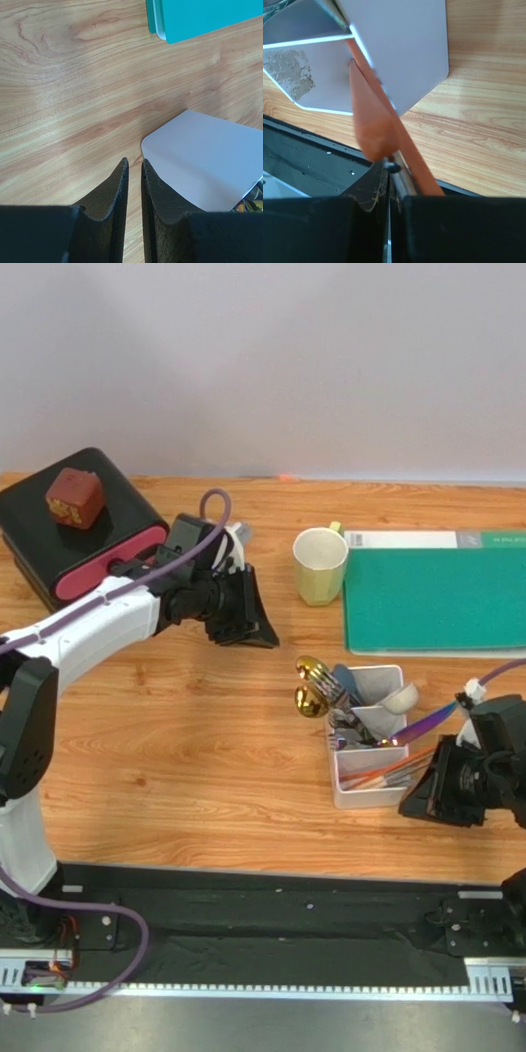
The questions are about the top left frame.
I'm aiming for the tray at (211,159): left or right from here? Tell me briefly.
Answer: Should be right.
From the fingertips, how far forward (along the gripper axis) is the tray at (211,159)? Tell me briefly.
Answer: 4.9 cm ahead.
